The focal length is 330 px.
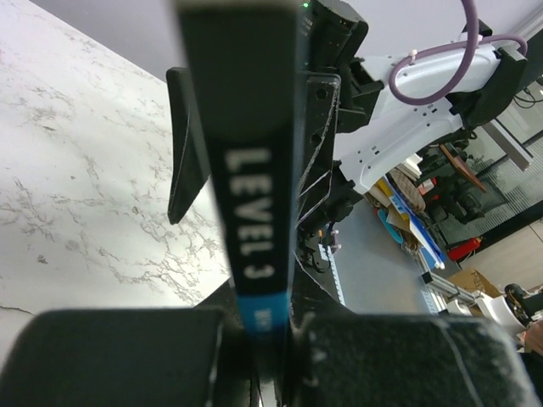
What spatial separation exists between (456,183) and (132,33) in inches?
161.63

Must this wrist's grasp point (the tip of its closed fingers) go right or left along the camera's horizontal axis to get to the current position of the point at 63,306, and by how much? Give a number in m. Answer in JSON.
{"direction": "left", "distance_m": 0.201}

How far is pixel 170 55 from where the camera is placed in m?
0.70

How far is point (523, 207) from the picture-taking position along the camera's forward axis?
11.995 ft

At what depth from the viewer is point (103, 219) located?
0.40 metres

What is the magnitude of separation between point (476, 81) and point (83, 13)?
692 millimetres

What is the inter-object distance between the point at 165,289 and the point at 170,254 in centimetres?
5.0

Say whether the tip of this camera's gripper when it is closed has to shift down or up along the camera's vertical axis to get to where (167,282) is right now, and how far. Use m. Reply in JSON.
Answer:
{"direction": "down", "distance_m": 0.076}

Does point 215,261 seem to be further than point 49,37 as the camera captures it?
No

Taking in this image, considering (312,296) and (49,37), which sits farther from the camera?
(49,37)

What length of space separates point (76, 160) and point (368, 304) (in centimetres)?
56.3

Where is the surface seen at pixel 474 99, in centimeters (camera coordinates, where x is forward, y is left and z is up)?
(46.4, -27.9, 14.8)

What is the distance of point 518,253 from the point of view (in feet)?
11.70

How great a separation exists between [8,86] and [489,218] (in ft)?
14.64

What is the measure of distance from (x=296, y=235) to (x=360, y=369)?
23.64 inches

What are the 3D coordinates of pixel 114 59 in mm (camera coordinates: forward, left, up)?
(607, 299, 267)

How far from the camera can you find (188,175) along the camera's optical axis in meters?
0.27

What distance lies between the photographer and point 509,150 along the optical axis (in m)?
0.95

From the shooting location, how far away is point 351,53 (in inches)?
12.77

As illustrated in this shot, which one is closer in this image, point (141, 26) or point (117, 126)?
point (117, 126)

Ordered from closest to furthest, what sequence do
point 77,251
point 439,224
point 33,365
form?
point 33,365, point 77,251, point 439,224

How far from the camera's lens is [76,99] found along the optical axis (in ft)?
1.59

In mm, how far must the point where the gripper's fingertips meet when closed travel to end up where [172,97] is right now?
177

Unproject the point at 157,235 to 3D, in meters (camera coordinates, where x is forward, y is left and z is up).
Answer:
(0.435, 0.156, -0.040)

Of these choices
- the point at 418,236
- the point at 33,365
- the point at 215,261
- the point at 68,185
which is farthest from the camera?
the point at 418,236

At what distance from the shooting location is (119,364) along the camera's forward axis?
0.101ft

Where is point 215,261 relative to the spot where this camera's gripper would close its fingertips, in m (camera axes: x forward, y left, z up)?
(0.324, 0.085, -0.063)
